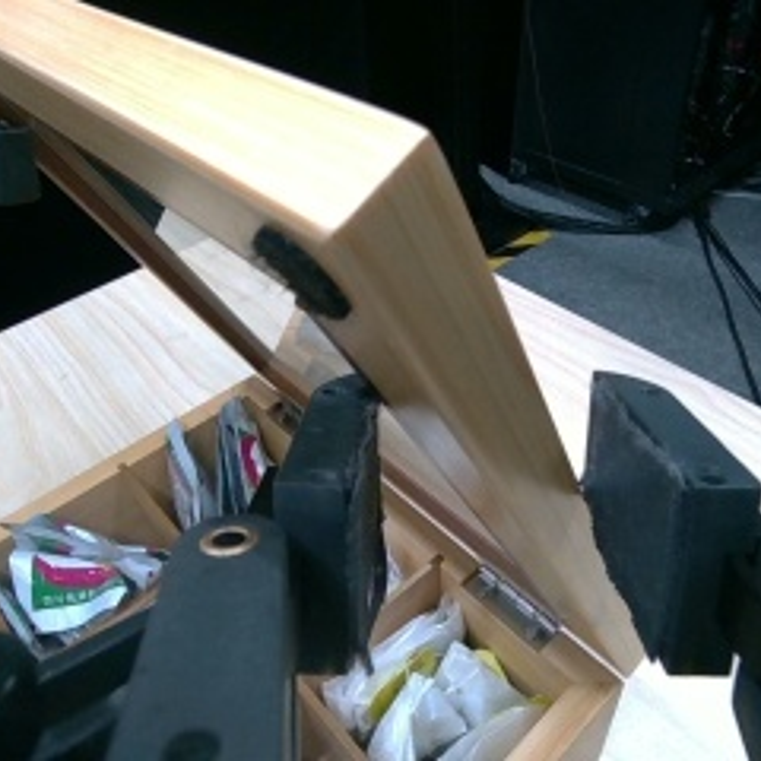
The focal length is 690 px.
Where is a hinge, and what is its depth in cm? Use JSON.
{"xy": [534, 626], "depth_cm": 25.0}
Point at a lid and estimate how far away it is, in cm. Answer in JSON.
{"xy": [305, 175], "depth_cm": 6.2}
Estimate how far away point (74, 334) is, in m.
0.519
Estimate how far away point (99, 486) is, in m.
0.311
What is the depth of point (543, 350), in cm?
48.1
